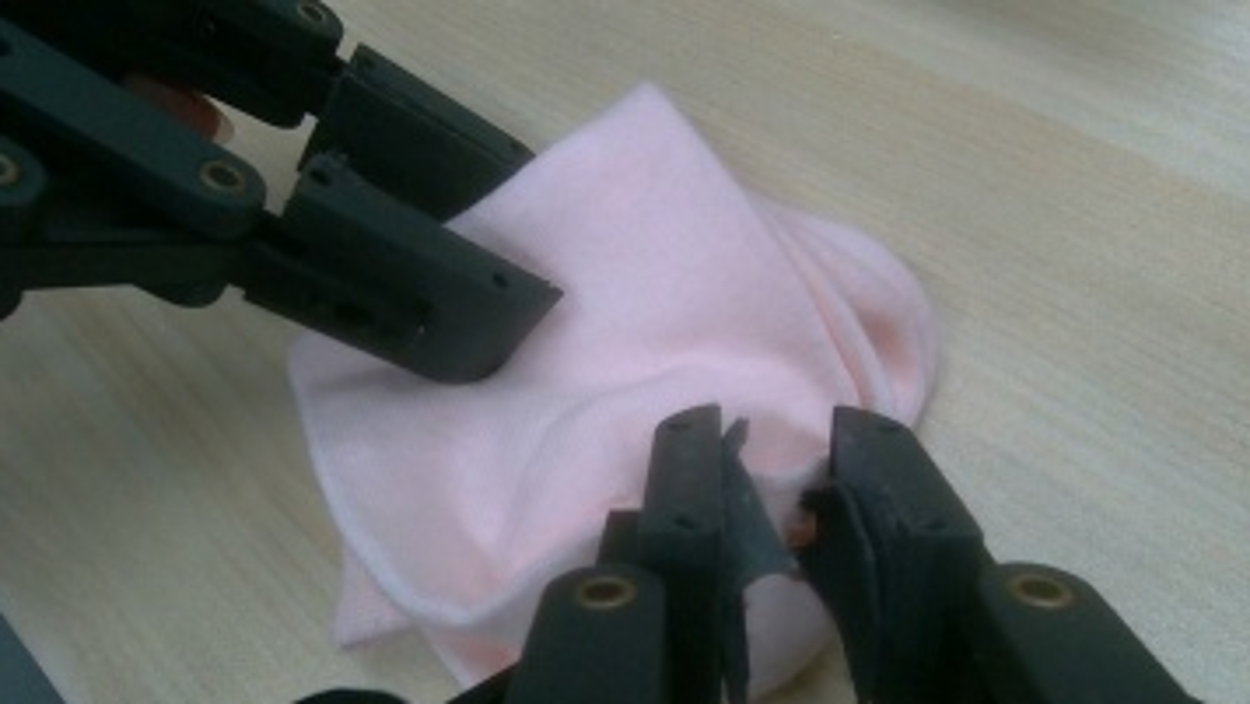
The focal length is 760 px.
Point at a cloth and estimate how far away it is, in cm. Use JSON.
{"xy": [667, 299], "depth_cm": 10.8}
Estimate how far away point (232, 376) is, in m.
0.16
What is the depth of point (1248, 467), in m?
0.11
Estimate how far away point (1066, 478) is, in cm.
11.7
